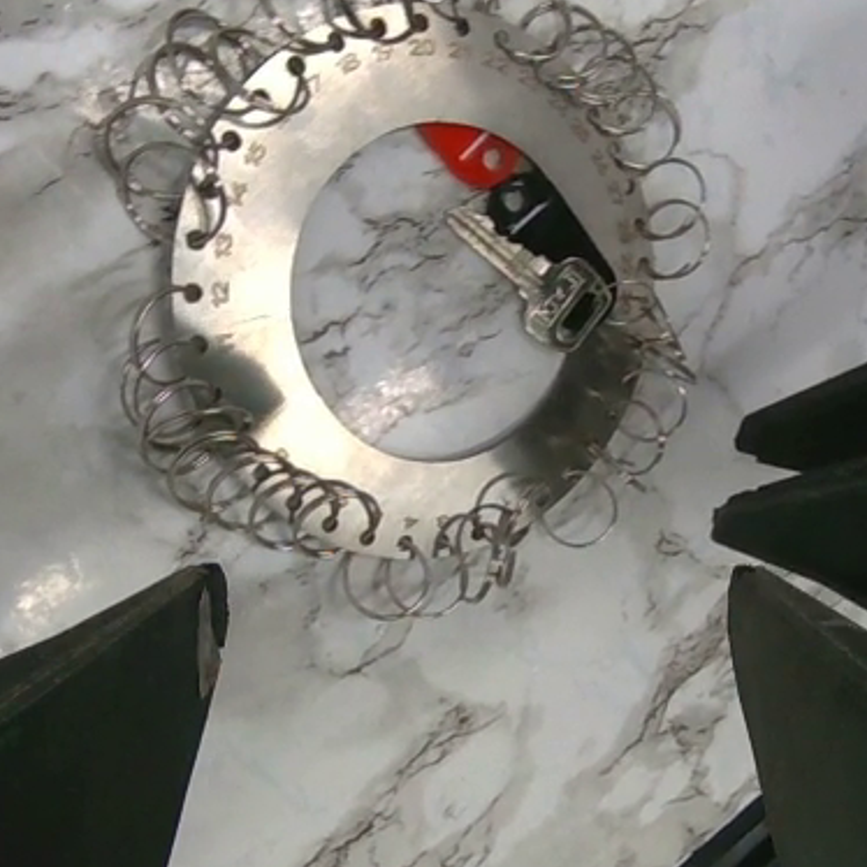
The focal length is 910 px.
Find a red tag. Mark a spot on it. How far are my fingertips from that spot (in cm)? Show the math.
Where the fingertips would meet: pixel (472, 587), depth ≈ 14.9 cm
Red tag: pixel (483, 161), depth ≈ 23.6 cm
Forward = object depth - fingertip depth = 23.6 - 14.9 = 8.7 cm
Right of the fingertips ≈ -0.1 cm
Down from the fingertips ≈ -10.0 cm
Distance = √(forward² + right² + down²) = √(8.7² + (-0.1)² + (-10.0)²) = 13.3 cm
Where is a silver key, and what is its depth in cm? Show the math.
Pixel: (564, 293)
Opposite edges: (469, 209), (590, 331)
Size in the image = √((590 - 469)² + (331 - 209)²) = 172 px
Physical size ≈ 4.9 cm
Distance from the camera = focal length · physical size / size in the image = 910 · 4.9 / 172 = 25.9 cm
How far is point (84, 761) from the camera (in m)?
0.100
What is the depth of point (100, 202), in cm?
19.2
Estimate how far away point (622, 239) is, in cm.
26.4
